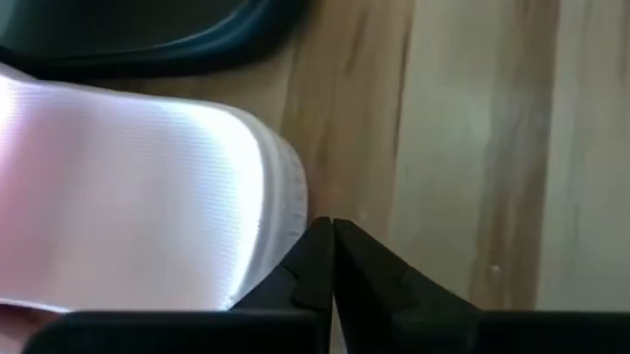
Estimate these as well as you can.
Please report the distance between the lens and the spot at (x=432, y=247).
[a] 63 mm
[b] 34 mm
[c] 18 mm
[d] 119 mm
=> d
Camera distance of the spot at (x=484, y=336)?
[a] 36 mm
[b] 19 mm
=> a
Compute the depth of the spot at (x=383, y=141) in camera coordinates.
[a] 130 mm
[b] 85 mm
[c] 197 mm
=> a
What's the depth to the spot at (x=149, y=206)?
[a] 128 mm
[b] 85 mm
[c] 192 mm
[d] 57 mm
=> a
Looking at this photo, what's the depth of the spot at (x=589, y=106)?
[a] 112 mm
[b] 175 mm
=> a
